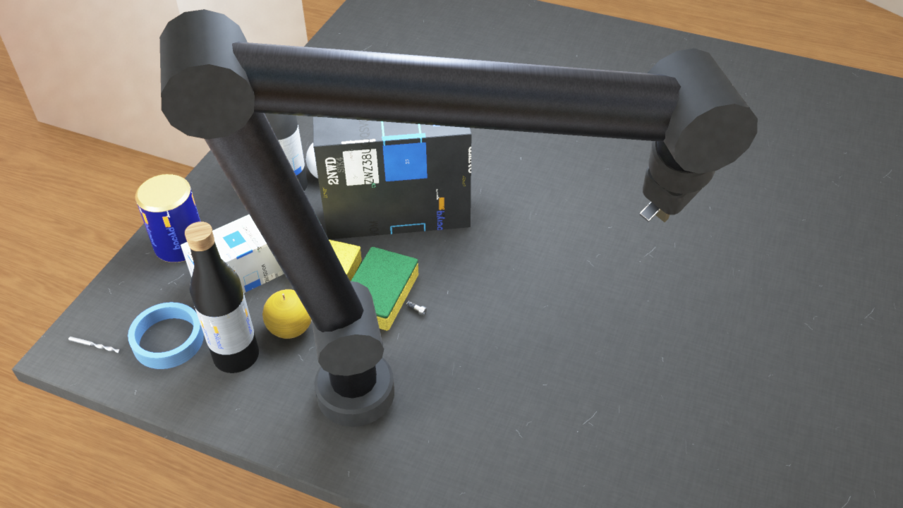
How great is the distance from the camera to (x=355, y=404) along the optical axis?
3.569 feet

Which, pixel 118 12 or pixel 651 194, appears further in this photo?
pixel 118 12

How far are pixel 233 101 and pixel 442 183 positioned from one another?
0.558m

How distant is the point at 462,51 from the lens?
1.644m

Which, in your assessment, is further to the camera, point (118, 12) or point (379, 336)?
point (118, 12)

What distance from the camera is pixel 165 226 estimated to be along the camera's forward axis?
1237 mm

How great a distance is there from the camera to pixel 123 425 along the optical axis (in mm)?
1949

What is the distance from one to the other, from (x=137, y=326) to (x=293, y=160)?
33.0 centimetres

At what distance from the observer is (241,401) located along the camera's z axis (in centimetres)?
113.4

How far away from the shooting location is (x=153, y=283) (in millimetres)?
1269

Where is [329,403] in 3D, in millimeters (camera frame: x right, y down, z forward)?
(-148, 180, 1089)

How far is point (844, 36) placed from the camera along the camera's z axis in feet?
9.592

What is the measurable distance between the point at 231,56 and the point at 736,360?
0.764 m

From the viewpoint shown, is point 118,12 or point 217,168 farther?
point 118,12

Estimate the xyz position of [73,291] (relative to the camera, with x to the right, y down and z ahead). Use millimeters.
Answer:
(-926, 91, 2210)

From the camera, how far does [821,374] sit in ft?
3.789

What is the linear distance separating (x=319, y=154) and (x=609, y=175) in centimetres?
47.2
